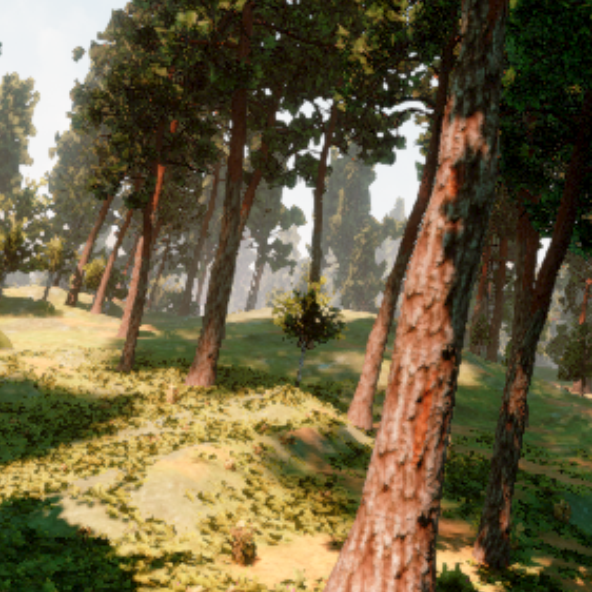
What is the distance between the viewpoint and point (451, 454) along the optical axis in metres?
31.8

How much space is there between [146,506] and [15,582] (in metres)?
3.78

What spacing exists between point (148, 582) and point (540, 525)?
46.5ft

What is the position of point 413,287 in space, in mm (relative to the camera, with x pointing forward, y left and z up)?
(11982, -1934, 260)

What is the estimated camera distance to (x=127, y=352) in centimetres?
3606

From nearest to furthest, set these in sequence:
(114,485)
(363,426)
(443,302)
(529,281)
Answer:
1. (443,302)
2. (114,485)
3. (363,426)
4. (529,281)

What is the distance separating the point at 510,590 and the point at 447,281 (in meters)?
8.45

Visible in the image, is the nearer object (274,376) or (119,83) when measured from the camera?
(119,83)

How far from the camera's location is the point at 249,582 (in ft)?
44.5

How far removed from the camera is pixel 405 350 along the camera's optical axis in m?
11.9

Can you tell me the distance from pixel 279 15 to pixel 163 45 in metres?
13.4

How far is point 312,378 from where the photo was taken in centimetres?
4125

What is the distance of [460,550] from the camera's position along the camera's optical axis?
1898 cm

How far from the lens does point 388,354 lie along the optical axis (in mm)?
46356

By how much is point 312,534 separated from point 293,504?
1.38 meters

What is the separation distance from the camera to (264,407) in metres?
28.1

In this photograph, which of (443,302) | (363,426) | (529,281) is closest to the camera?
(443,302)

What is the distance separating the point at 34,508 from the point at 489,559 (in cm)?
1088

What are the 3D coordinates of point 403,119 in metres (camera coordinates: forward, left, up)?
(46.98, -7.45, 12.62)

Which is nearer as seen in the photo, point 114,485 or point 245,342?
point 114,485

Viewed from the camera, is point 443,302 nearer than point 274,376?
Yes

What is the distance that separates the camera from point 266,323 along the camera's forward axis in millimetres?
62328

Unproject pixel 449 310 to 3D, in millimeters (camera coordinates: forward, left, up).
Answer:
(11816, -2464, -112)
